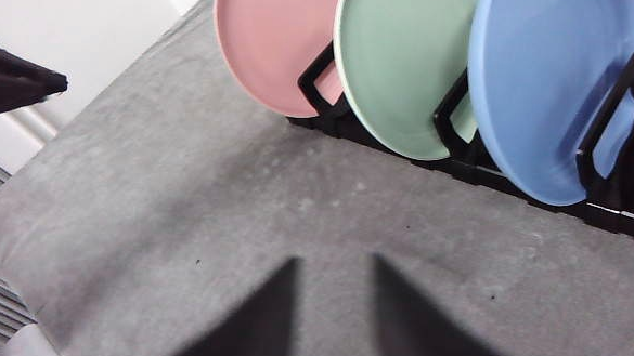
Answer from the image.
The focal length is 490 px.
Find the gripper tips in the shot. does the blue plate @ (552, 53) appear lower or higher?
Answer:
higher
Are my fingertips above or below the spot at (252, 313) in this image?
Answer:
above
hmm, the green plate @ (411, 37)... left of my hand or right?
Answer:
right
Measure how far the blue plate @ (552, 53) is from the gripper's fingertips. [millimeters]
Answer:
308
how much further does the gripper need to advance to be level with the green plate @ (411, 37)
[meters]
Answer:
0.34
